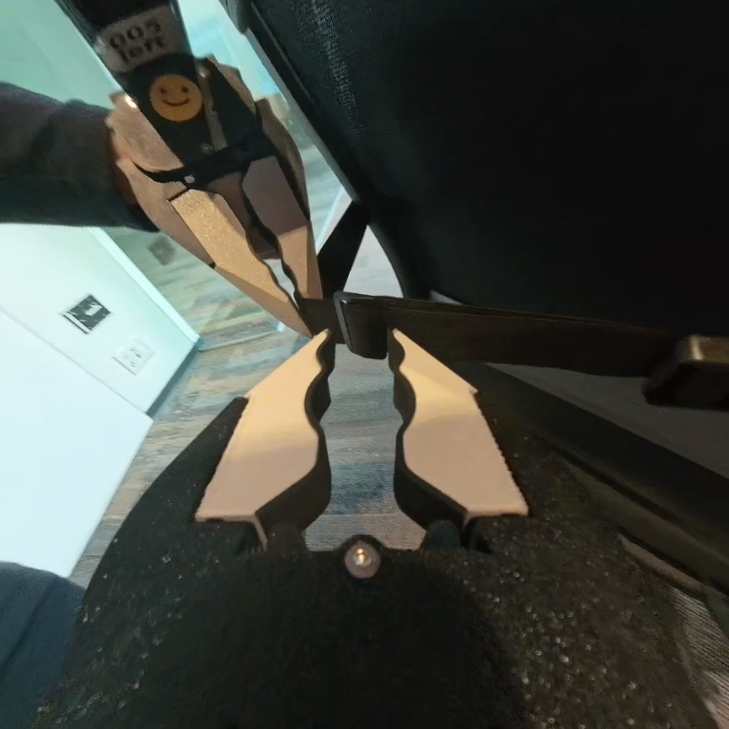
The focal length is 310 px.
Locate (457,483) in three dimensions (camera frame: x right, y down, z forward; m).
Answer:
(0.021, 0.027, 0.069)

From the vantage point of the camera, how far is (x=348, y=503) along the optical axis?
89.0cm

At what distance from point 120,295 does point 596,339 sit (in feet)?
6.104

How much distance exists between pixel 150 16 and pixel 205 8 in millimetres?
3204

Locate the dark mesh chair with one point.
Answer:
(532,138)

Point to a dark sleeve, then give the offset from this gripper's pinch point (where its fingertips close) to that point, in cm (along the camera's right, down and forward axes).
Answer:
(51, 158), offset (-20.2, -11.9, 4.5)

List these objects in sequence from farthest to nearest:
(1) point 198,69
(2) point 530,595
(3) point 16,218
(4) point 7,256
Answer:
1. (4) point 7,256
2. (3) point 16,218
3. (1) point 198,69
4. (2) point 530,595

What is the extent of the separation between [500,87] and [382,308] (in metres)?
0.151

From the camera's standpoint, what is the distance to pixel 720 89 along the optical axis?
4.80 inches

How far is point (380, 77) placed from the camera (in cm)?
19.9

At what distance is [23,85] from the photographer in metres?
1.066

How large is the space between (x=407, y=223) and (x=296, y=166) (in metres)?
0.173

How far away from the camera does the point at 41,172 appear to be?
199 mm

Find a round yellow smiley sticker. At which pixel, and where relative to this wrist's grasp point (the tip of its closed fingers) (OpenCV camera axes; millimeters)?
(174, 97), offset (-100, -127, 9)

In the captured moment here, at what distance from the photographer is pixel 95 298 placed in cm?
135.2

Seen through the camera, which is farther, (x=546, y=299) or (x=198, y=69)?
(x=546, y=299)

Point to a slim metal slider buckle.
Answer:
[347,319]

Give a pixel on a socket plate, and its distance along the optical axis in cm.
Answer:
(132,358), 145.9 cm

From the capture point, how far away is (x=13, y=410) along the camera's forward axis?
102.5cm

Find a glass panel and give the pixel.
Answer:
[221, 287]

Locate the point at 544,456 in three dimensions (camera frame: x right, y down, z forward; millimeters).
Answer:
(44, 23, 75)

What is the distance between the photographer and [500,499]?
66 millimetres

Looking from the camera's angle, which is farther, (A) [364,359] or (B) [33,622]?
(A) [364,359]
